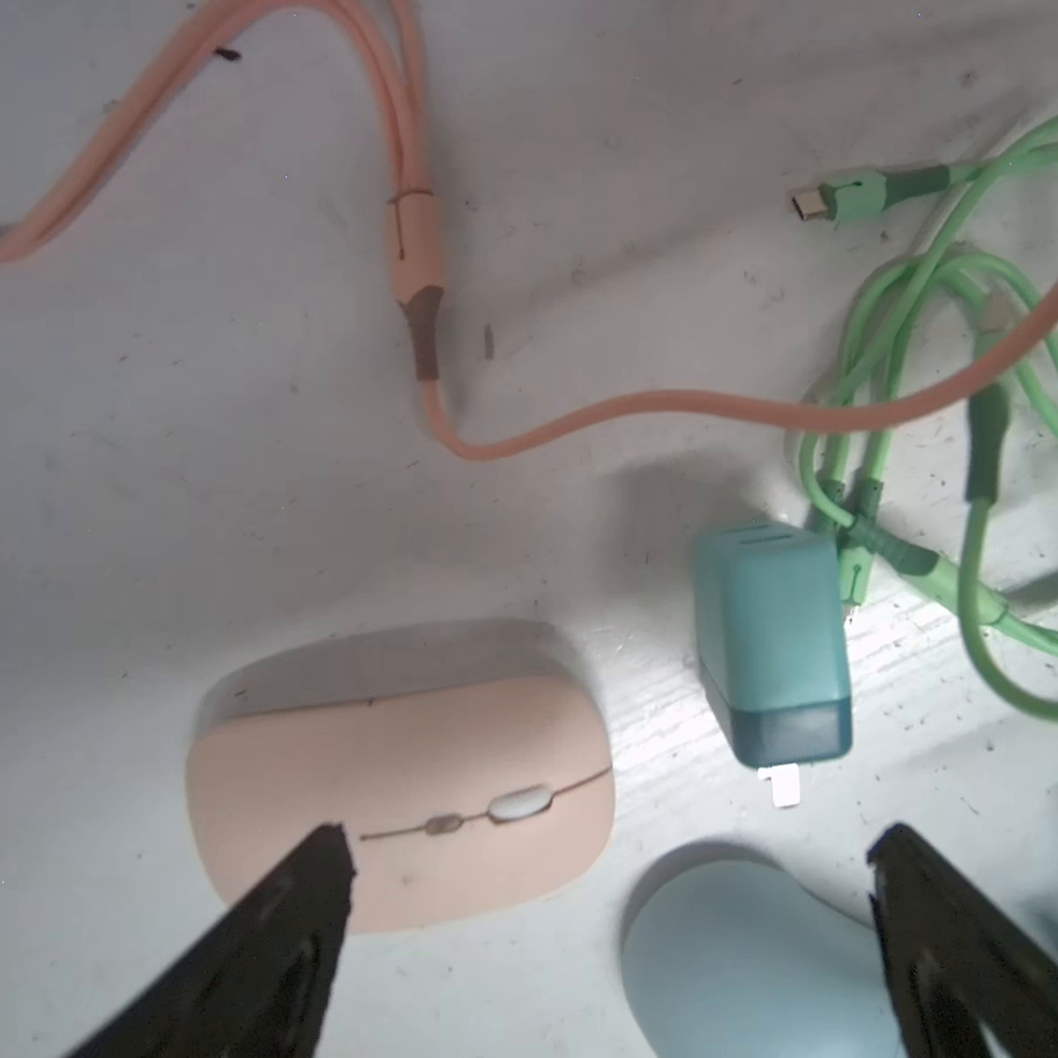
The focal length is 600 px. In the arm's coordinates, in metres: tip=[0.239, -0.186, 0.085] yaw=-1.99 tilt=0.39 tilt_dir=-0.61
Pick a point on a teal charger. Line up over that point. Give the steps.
Teal charger: at (771, 642)
Going straight down, the gripper lands at: (588, 708)
Gap right in the picture ≈ 0.037 m
Gap up in the picture ≈ 0.023 m
Picture right, in the arm's axes = (cos(yaw), sin(yaw)) = (cos(-1.99), sin(-1.99)) = (-0.407, -0.913)
Picture up, in the arm's axes = (-sin(yaw), cos(yaw)) = (0.913, -0.407)
Move = gap right × picture right + gap up × picture up = 0.037 × (-0.407, -0.913) + 0.023 × (0.913, -0.407) = (0.006, -0.043) m
Goal = tip + move = (0.239, -0.186) + (0.006, -0.043) = (0.245, -0.229) m
Length of the move = √(0.006² + (-0.043)²) = 0.043 m
Already lined up (within 0.02 m)? 0.043 ≥ 0.02, so no
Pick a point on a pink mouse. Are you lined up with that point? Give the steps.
Pink mouse: at (406, 733)
Going straight down, the gripper lands at: (588, 708)
Gap right in the picture ≈ -0.045 m
Gap up in the picture ≈ -0.002 m
Picture right, in the arm's axes = (cos(yaw), sin(yaw)) = (cos(-1.99), sin(-1.99)) = (-0.407, -0.913)
Picture up, in the arm's axes = (-sin(yaw), cos(yaw)) = (0.913, -0.407)
Move = gap right × picture right + gap up × picture up = -0.045 × (-0.407, -0.913) + (-0.002) × (0.913, -0.407) = (0.016, 0.042) m
Goal = tip + move = (0.239, -0.186) + (0.016, 0.042) = (0.255, -0.144) m
Length of the move = √(0.016² + 0.042²) = 0.045 m
Lined up (within 0.02 m)? 0.045 ≥ 0.02, so no
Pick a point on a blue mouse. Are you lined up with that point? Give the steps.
Blue mouse: at (744, 954)
Going straight down, the gripper lands at: (588, 708)
Gap right in the picture ≈ 0.040 m
Gap up in the picture ≈ -0.060 m
Picture right, in the arm's axes = (cos(yaw), sin(yaw)) = (cos(-1.99), sin(-1.99)) = (-0.407, -0.913)
Picture up, in the arm's axes = (-sin(yaw), cos(yaw)) = (0.913, -0.407)
Move = gap right × picture right + gap up × picture up = 0.040 × (-0.407, -0.913) + (-0.060) × (0.913, -0.407) = (-0.071, -0.012) m
Goal = tip + move = (0.239, -0.186) + (-0.071, -0.012) = (0.168, -0.198) m
Length of the move = √((-0.071)² + (-0.012)²) = 0.072 m
Lined up (within 0.02 m)? 0.072 ≥ 0.02, so no
